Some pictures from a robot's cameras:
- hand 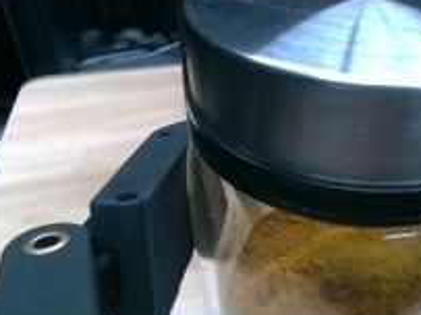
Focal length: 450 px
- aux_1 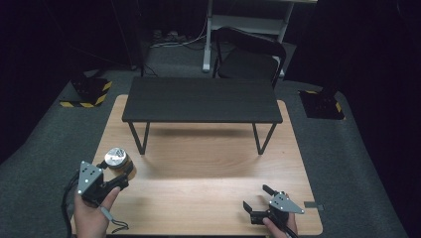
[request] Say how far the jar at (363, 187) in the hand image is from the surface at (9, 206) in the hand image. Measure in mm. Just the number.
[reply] 400
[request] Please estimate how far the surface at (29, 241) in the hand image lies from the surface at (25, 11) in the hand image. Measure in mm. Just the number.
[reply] 1461
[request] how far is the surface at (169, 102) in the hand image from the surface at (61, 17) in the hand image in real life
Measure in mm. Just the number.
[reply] 1401
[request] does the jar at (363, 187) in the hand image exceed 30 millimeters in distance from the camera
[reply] Yep.
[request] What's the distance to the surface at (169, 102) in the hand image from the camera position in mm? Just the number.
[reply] 531
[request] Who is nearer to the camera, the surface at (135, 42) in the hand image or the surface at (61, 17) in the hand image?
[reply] surface at (61, 17) in the hand image
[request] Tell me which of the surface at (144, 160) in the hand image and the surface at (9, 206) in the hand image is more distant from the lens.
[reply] surface at (9, 206) in the hand image
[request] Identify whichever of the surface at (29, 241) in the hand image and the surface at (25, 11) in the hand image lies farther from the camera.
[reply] surface at (25, 11) in the hand image
